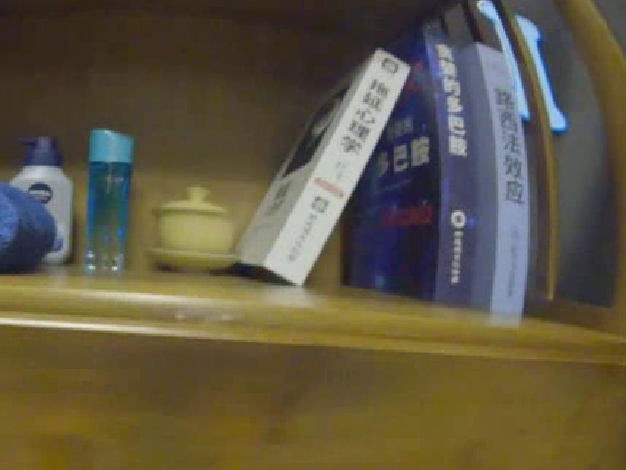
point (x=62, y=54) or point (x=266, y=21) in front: Point (x=62, y=54)
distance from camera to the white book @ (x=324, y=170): 369mm
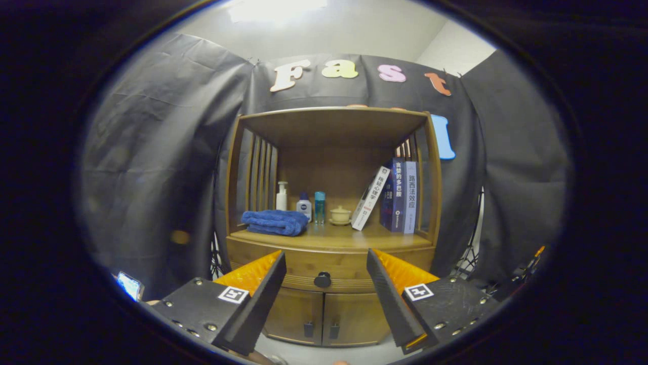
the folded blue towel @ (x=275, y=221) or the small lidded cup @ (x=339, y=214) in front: The folded blue towel
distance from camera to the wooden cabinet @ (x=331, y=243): 390mm
